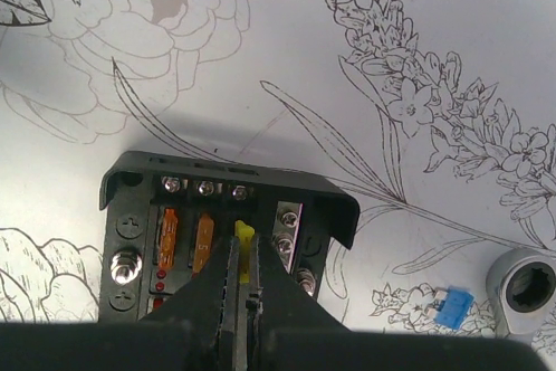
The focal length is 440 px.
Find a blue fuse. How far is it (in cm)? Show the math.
Location: (450, 307)
Edges: (439, 325), (458, 289)
Apparent size = √((458 − 439)² + (325 − 289)²) = 41 px
Real size ≈ 2.0 cm
Depth = focal length × real size ÷ apparent size = 440 × 2.0 ÷ 41 = 21.5 cm
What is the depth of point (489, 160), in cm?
19.5
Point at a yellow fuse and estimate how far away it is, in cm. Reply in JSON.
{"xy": [243, 232], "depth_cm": 14.5}
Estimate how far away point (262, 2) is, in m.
0.163
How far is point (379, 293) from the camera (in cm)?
20.4
